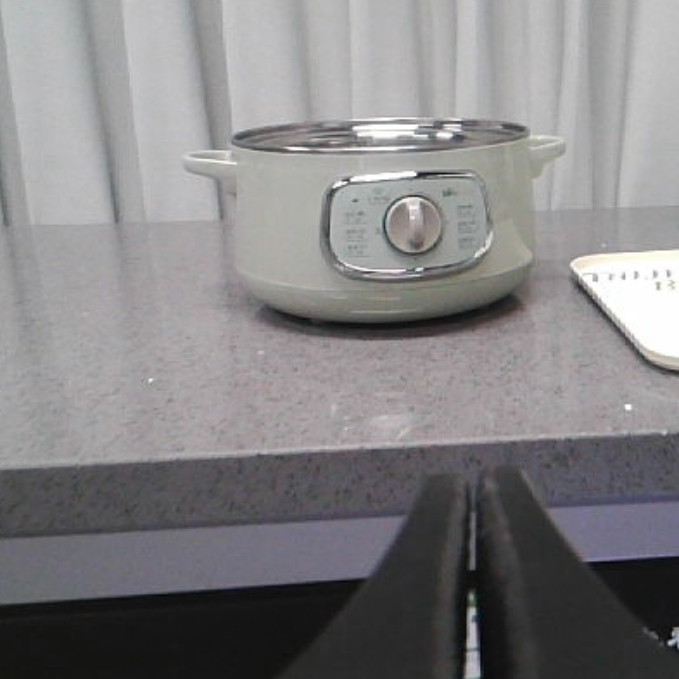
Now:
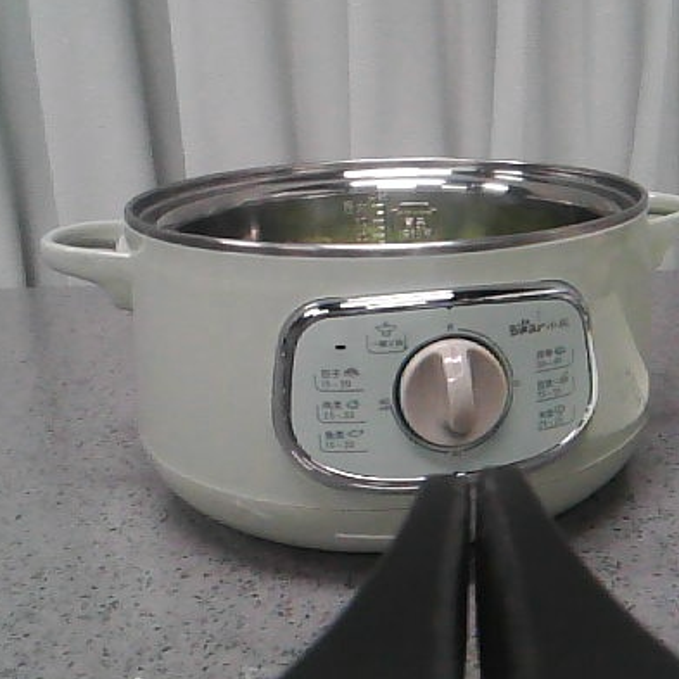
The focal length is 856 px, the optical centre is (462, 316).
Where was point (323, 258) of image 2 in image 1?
[344, 154]
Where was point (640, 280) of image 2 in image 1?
[521, 178]
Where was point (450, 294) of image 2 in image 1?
[411, 174]
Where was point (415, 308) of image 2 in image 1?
[393, 180]
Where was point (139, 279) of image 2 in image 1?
[241, 174]
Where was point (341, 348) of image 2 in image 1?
[355, 201]
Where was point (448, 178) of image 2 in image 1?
[416, 130]
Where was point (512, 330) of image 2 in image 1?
[443, 193]
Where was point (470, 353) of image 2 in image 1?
[422, 204]
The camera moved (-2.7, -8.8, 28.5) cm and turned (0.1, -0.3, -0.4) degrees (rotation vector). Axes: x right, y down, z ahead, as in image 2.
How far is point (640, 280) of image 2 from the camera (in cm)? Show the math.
Match in image 1: (521, 178)
Lens distortion: small
Without the rotation = (521, 178) rotated by (-0.1, 0.3, 0.4) degrees = (526, 180)
Shift in x = 526 - 640 = -114 px
Pixels from centre = 526 - 462 = 64 px
Depth = (focal length · move right - pixels from centre · move ahead) / shift = (856 · (-2.7) - 64 · 28.5) / (-114) = (-2311.2 - 1824) / (-114) = -4135.2 / (-114) = 36.3 cm
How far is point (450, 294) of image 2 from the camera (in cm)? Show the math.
Match in image 1: (411, 174)
Lens distortion: small
Without the rotation = (411, 174) rotated by (-0.1, 0.3, 0.4) degrees = (416, 175)
Shift in y = 175 - 294 = -119 px
Pixels from centre = 175 - 316 = -141 px
Depth = (focal length · move down - pixels from centre · move ahead) / shift = (856 · (-8.8) - (-141) · 28.5) / (-119) = (-7532.8 - (-4018.5)) / (-119) = -3514.3 / (-119) = 29.5 cm
